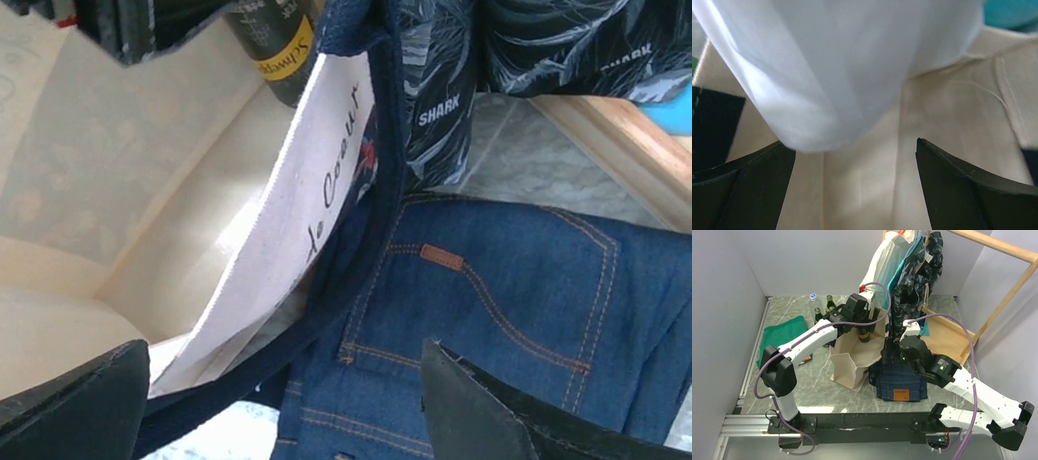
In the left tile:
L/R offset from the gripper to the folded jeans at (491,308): 5.2 in to the right
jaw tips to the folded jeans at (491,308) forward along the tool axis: 4.8 in
